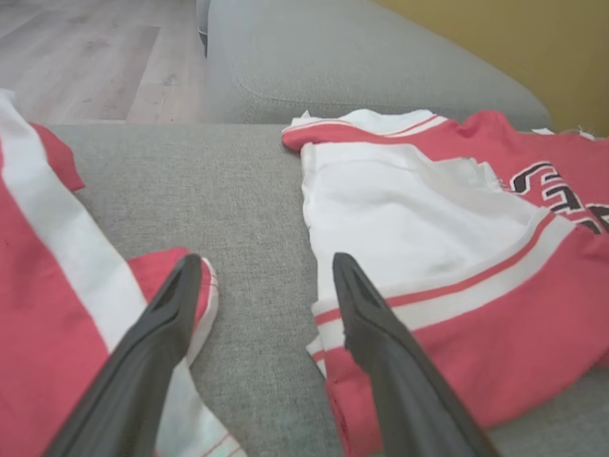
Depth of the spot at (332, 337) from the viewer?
0.124 metres
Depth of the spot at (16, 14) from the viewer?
1.693 metres
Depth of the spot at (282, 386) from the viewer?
0.120 metres
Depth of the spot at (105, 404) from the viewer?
0.055 metres
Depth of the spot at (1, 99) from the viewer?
0.138 metres
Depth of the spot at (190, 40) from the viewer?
1.689 metres
